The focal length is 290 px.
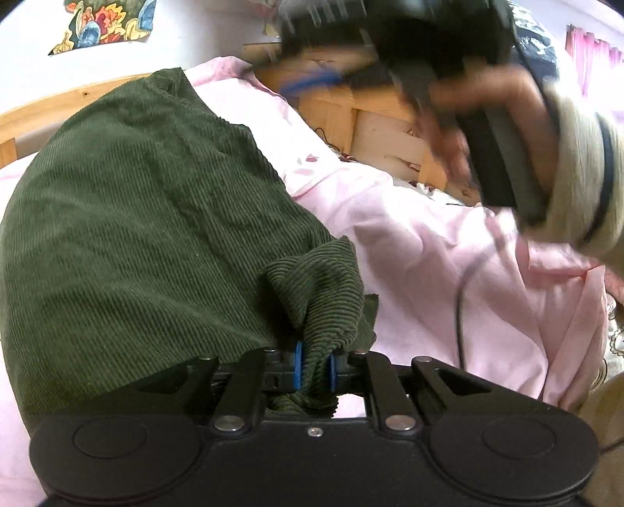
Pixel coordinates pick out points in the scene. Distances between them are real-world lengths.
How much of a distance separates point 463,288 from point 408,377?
0.657 ft

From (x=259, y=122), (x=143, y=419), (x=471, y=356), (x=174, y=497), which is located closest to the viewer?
(x=174, y=497)

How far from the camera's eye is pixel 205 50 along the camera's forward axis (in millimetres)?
512

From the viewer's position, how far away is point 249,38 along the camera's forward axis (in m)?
0.566

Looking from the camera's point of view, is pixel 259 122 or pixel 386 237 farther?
pixel 259 122

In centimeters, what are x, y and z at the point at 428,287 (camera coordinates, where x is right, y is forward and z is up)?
(10.5, 26.3, -1.9)

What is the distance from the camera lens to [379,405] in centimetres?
6.7

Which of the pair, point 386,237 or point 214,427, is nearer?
point 214,427

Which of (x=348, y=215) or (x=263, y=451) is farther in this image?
(x=348, y=215)

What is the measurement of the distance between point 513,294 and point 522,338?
0.147 feet

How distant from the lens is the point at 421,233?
30.4cm

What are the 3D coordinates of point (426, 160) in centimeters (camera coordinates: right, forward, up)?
(16.9, 41.2, 16.6)

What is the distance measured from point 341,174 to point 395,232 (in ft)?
0.438

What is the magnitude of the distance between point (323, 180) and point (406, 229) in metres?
0.131

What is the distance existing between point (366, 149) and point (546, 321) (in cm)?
37.9

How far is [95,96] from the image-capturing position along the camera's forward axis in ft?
1.140

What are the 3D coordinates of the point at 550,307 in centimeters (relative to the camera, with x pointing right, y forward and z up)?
(23.4, 22.5, -4.1)

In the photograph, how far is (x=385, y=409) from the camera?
6.4cm

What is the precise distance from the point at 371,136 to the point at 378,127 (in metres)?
0.021

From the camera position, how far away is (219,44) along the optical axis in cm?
52.4

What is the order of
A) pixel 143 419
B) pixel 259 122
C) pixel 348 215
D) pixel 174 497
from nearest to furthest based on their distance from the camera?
pixel 174 497
pixel 143 419
pixel 348 215
pixel 259 122

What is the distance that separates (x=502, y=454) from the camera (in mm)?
42

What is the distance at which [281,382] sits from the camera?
10.0 cm
